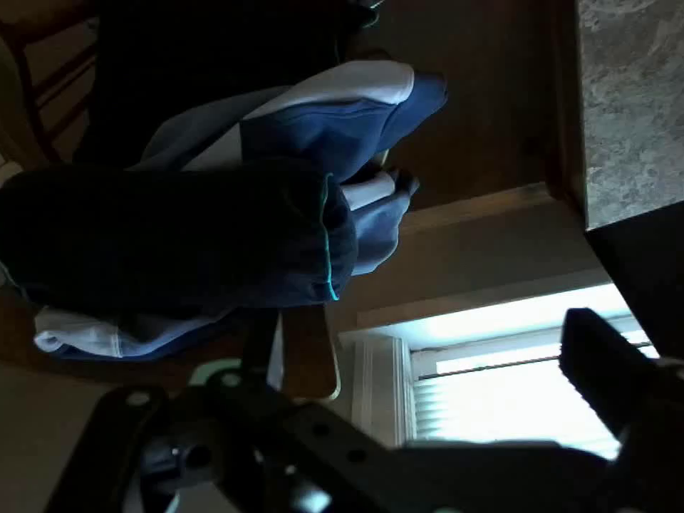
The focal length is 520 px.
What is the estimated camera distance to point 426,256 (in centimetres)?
130.3

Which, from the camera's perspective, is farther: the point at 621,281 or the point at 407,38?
the point at 407,38

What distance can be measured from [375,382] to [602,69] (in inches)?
25.10

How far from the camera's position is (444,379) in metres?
1.01

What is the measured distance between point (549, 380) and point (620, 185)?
361 mm

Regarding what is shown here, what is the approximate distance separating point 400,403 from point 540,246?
0.52m

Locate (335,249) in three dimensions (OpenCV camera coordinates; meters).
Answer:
(-0.008, -0.007, 0.566)

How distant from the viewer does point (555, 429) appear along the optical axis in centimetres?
87.6

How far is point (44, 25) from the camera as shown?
73.8cm

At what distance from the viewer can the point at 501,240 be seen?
1.26 m

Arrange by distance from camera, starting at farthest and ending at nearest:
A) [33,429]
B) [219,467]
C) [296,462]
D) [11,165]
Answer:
[11,165] → [33,429] → [219,467] → [296,462]

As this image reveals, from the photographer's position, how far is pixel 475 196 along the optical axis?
1.46 meters

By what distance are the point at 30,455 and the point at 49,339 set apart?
0.45 meters

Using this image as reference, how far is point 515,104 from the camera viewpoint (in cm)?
131.7

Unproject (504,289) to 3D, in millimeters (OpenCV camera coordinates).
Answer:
(330, 68, 1076)

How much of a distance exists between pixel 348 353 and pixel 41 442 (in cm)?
60.3

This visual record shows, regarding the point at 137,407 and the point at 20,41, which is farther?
the point at 20,41

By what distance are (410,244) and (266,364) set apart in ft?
4.14

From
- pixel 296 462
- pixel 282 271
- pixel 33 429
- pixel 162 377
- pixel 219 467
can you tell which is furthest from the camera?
pixel 33 429

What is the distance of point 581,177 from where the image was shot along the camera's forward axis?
2.836 ft

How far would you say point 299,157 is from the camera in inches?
25.65

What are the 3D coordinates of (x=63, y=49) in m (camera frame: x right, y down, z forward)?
(-0.437, -0.324, 0.807)

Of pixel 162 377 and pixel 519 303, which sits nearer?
pixel 162 377
